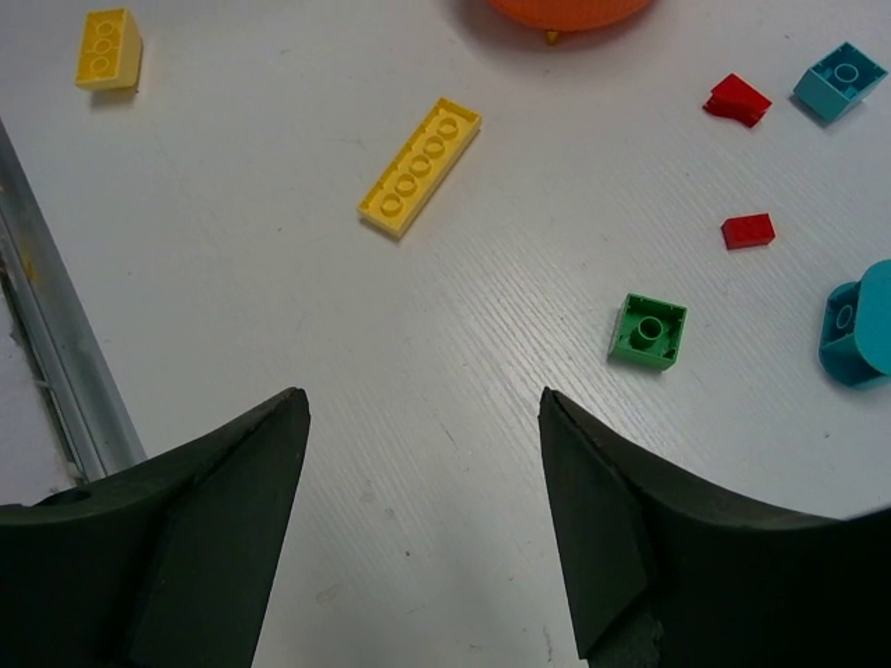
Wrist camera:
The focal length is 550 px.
### Would the left arm have the shorter reach to the green brick at 650,326, if arms stood at the photo's left and right edges?
1) no
2) yes
1) no

### If a tool sweeps the green brick at 650,326 leftward in the camera image, does the green brick at 650,326 get closer to the yellow lego brick at 400,194?
1) no
2) yes
2) yes

